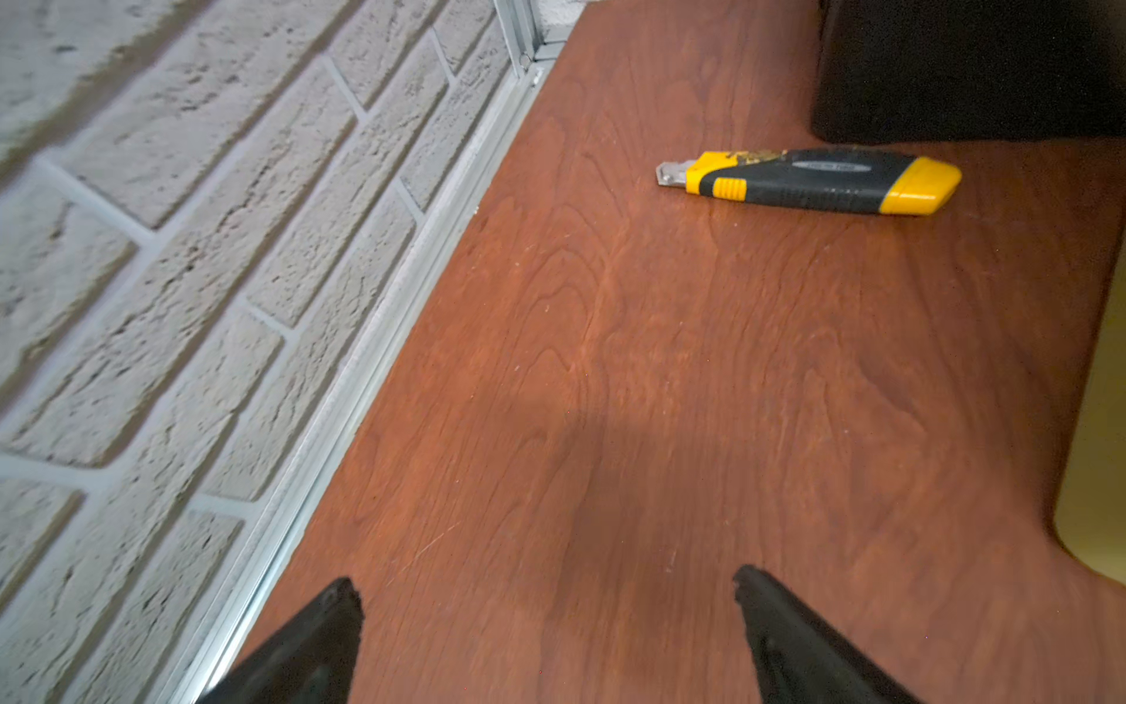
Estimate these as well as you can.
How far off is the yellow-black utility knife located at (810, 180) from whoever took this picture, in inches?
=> About 8.8 in from the camera.
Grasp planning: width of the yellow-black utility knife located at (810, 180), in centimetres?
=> The yellow-black utility knife located at (810, 180): about 3.4 cm.
